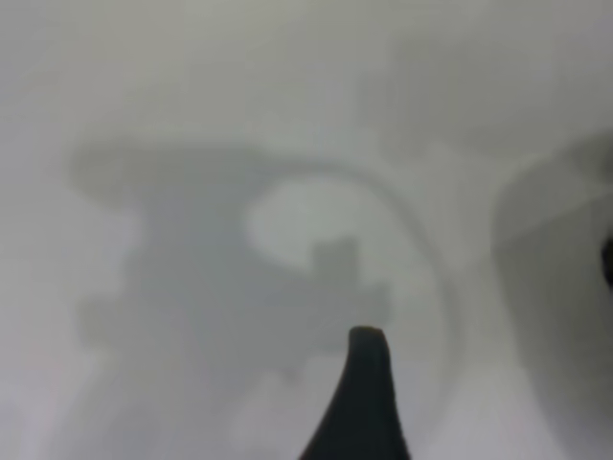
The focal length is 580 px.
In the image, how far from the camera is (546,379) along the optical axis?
0.33 meters

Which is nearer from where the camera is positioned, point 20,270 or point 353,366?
point 353,366

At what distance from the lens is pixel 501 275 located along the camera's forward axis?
32.3cm

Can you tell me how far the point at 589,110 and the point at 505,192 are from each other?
6.6cm

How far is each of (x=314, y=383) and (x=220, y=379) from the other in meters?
0.05

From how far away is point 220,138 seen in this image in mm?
299

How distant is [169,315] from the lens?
0.30m

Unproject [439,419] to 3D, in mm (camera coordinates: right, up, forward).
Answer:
(69, -99, 321)

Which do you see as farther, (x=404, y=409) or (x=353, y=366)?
(x=404, y=409)

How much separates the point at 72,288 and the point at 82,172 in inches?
2.26

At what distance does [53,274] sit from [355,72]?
18.3 centimetres

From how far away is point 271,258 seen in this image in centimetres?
30.5

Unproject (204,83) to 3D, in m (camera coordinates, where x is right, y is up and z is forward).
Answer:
(-0.055, 0.077, 0.297)

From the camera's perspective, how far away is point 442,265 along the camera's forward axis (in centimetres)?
31.8

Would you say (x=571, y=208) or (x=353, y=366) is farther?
(x=571, y=208)

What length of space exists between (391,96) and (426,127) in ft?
0.08

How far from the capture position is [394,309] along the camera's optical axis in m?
0.32

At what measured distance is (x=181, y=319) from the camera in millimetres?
299

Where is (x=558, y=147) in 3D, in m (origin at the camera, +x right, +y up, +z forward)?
(0.135, 0.049, 0.325)

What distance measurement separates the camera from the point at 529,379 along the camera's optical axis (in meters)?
0.33
